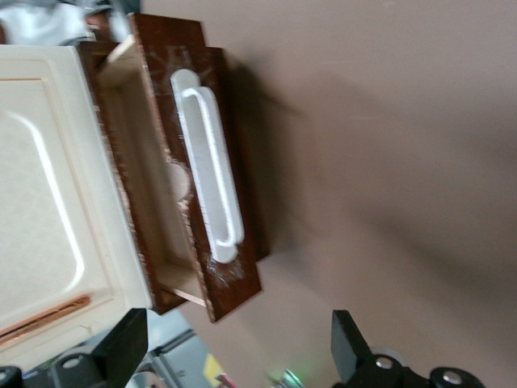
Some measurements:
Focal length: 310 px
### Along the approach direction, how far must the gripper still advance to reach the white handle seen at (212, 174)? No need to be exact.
17 centimeters more.

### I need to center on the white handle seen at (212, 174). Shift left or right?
Left!

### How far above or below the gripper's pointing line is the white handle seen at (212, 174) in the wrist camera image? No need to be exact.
Should be 5 centimeters up.

